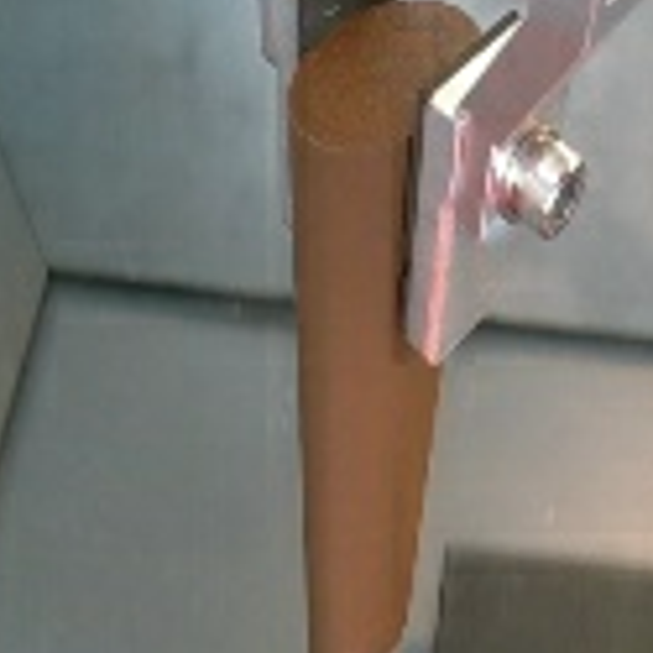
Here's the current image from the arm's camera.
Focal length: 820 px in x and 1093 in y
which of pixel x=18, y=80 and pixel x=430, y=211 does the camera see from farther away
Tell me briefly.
pixel x=18, y=80
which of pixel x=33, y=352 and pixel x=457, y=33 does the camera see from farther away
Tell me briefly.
pixel x=33, y=352
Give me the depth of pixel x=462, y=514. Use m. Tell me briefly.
Looks like 0.381 m.
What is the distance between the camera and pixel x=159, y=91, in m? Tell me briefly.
About 0.424 m.
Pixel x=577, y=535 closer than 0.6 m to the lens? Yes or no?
yes
